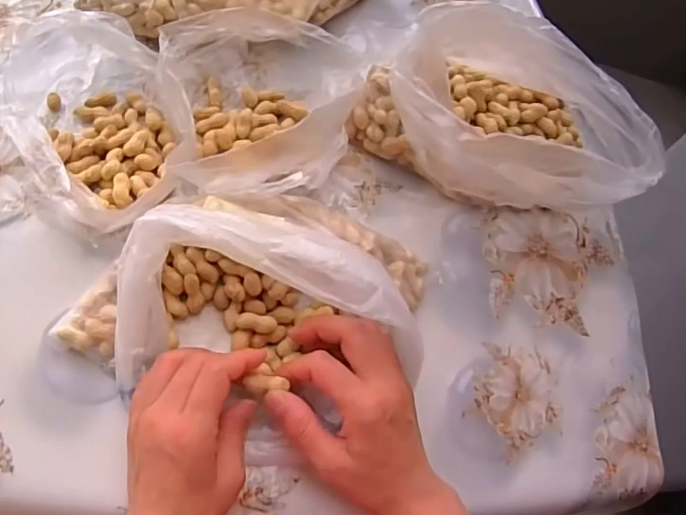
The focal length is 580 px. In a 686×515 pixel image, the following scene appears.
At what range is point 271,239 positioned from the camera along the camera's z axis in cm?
34.7

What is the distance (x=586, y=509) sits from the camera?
1.392 feet

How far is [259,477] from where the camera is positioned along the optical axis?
362mm

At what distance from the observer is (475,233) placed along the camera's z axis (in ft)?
1.56

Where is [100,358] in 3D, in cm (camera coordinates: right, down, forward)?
(-16.3, 6.8, 36.3)

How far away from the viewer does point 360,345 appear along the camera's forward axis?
1.179 ft

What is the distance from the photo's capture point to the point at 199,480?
0.31m

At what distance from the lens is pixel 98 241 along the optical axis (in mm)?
384

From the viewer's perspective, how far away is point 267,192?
39.8 centimetres

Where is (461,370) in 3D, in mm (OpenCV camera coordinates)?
(92, 82, 426)

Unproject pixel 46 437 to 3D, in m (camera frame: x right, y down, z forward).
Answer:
(-0.195, 0.122, 0.338)

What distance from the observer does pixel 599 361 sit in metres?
0.46

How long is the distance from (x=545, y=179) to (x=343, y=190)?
159mm

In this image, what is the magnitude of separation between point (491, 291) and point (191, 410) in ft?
0.85
